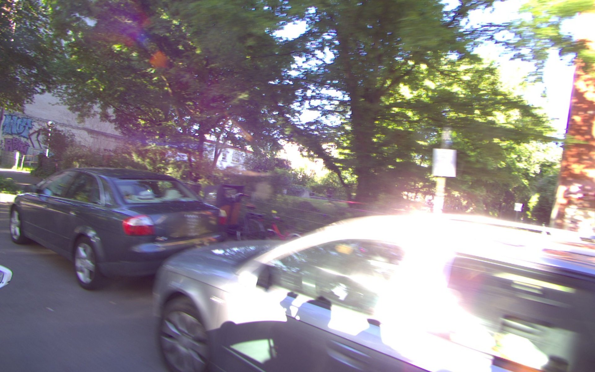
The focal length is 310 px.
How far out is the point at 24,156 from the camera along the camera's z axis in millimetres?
25125

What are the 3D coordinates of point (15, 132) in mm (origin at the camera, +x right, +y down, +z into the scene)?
(-22717, -4799, 24522)

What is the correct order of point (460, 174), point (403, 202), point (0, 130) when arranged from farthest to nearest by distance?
point (0, 130) > point (460, 174) > point (403, 202)

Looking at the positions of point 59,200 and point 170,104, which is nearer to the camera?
point 59,200

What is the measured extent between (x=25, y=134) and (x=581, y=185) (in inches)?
1376

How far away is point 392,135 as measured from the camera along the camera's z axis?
8442mm

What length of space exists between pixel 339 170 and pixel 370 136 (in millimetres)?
1331

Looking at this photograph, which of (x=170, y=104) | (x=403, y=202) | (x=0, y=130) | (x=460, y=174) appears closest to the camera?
(x=403, y=202)

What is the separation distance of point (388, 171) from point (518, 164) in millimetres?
27946

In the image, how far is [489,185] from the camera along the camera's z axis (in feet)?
24.6

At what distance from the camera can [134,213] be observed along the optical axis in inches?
140

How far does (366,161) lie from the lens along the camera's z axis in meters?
7.72

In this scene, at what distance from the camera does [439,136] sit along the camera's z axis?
25.5ft

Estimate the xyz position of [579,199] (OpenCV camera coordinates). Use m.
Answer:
(8.48, 0.14, 9.24)

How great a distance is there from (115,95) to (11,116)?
1735 cm

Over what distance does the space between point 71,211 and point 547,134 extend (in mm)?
7652

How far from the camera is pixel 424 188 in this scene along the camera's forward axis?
8236 mm

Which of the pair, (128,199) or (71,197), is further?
(71,197)

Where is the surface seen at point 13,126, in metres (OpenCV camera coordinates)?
(-22.74, -5.21, 24.40)

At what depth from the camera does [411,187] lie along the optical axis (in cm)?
934

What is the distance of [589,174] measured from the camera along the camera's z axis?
9143mm

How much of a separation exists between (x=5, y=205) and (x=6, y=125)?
21.4 metres

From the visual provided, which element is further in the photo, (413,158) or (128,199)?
(413,158)
